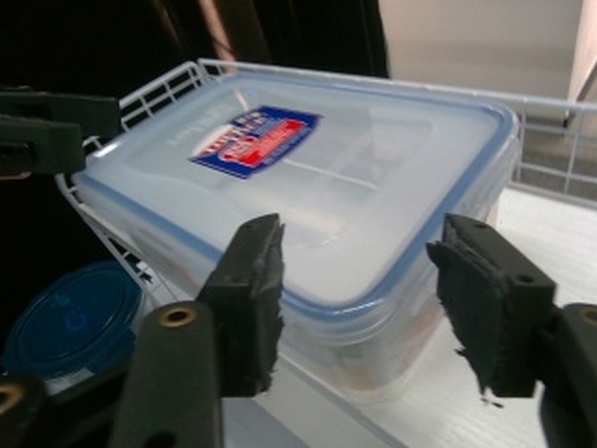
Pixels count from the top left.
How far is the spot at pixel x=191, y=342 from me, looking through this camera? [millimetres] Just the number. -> 61
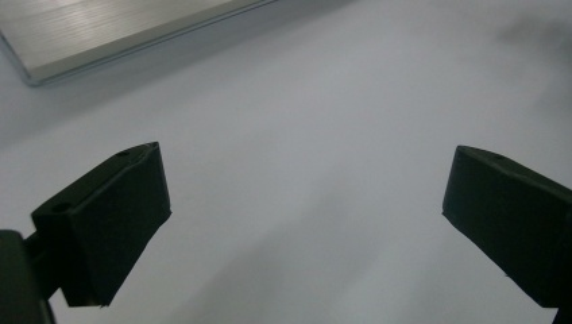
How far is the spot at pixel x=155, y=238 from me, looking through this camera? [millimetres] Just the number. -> 149
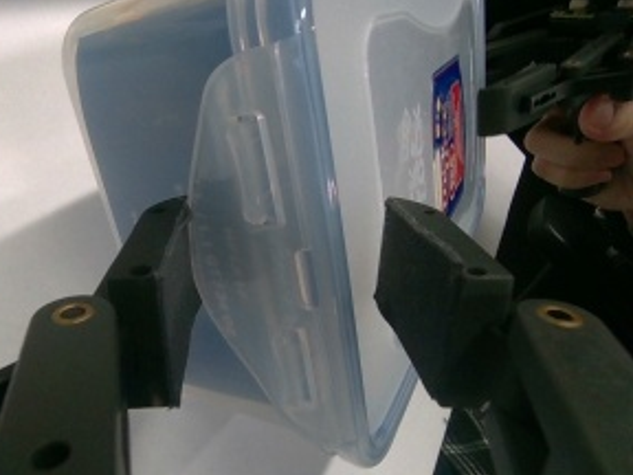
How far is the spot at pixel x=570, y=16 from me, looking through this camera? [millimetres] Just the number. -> 279
